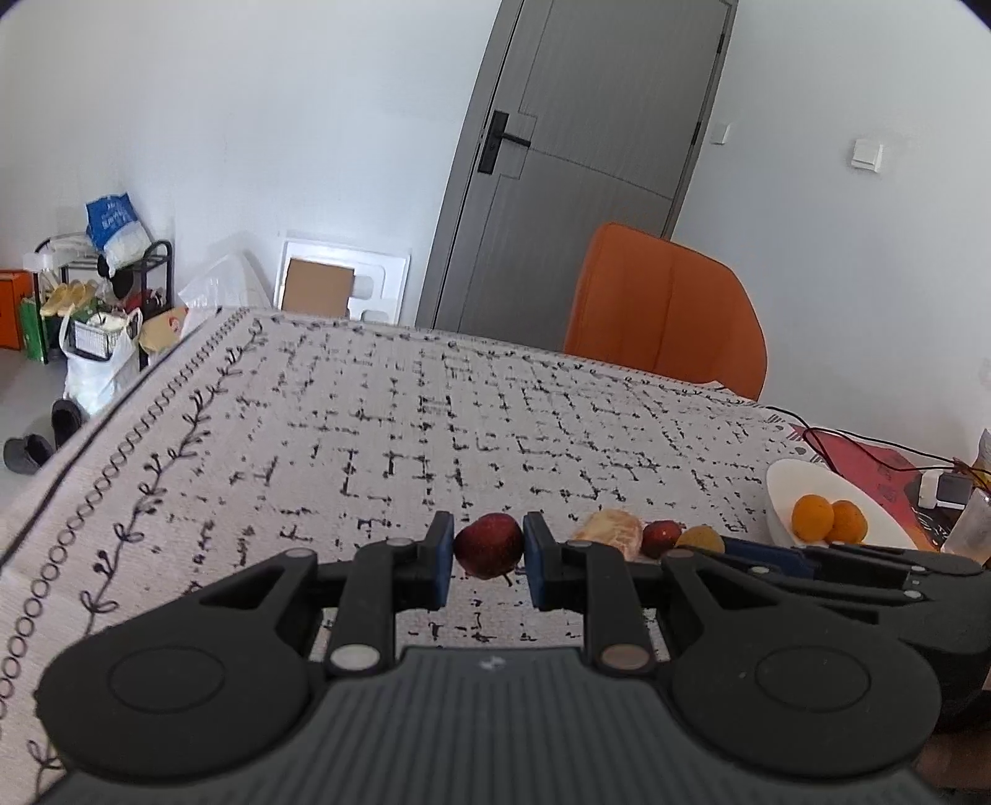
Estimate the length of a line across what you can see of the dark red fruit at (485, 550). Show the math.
Actual span ≈ 2.0 cm
Edges: (462, 566), (519, 528)
Span in the image = sqrt((519 - 462)^2 + (566 - 528)^2) = 69 px
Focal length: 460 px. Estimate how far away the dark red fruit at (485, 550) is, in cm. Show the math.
Depth = focal length * actual span / span in the image = 460 * 2.0 / 69 = 13.3 cm
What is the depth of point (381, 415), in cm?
31.2
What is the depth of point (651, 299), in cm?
77.1
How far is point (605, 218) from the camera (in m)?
1.591
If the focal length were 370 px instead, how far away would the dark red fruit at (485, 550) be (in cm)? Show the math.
Depth = focal length * actual span / span in the image = 370 * 2.0 / 69 = 10.7 cm
